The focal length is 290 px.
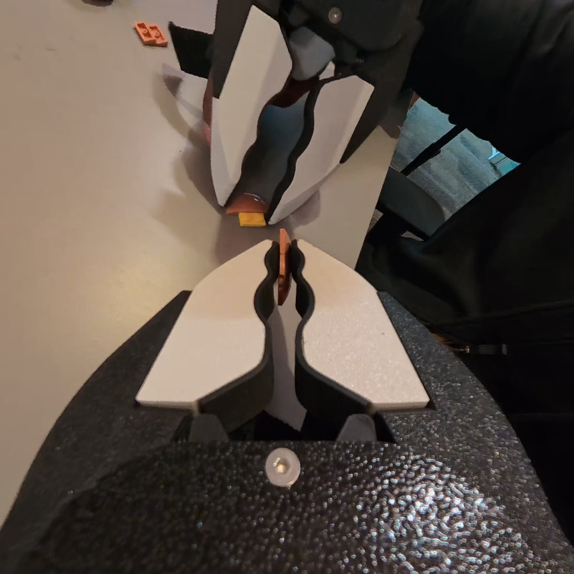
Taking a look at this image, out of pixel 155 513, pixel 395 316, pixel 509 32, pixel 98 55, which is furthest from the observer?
pixel 509 32

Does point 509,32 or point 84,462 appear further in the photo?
point 509,32

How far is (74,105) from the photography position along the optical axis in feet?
0.497

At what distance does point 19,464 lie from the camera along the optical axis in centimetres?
10.4

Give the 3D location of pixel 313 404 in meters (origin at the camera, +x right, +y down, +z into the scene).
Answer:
(0.007, 0.028, 0.074)

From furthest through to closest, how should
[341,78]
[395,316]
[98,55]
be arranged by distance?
[98,55] → [341,78] → [395,316]

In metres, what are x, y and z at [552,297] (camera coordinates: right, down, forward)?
(0.198, 0.007, 0.220)

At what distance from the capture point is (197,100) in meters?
0.193

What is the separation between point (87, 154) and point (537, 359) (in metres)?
0.318

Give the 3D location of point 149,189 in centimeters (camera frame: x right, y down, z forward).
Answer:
(-7.6, -5.4, 15.7)

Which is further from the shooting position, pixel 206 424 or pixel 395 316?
pixel 395 316

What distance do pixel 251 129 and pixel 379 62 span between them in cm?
7.2

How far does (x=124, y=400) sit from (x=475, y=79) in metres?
0.371

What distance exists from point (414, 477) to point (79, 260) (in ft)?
0.482

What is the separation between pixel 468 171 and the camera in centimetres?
234.2

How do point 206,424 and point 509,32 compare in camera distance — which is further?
point 509,32

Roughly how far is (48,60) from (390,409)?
233 mm

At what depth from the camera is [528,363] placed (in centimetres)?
22.1

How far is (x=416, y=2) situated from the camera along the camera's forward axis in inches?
4.99

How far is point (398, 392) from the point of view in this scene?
66mm

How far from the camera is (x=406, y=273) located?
349 mm

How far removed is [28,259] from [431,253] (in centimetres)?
35.1

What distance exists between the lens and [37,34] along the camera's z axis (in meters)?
0.154
